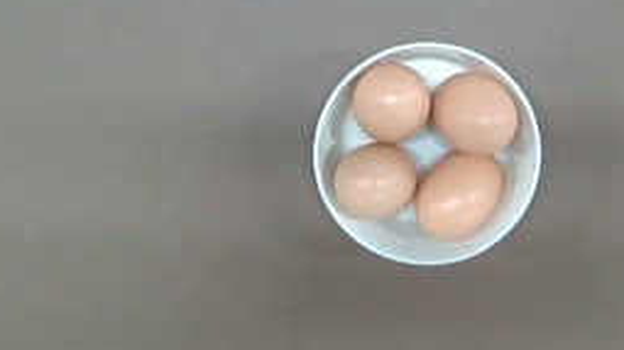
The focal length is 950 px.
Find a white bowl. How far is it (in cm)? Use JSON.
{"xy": [395, 238], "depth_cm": 51.0}
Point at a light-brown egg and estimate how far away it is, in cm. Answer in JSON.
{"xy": [373, 177], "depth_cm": 49.5}
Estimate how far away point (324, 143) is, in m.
0.507
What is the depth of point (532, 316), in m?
0.555
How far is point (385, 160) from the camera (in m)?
0.499
